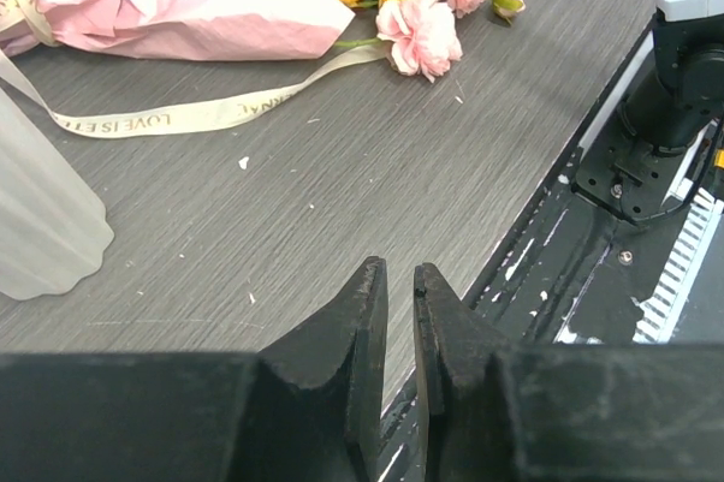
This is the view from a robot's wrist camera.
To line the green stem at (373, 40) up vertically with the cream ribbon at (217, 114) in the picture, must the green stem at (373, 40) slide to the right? no
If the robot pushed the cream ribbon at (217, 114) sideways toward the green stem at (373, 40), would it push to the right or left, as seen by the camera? right
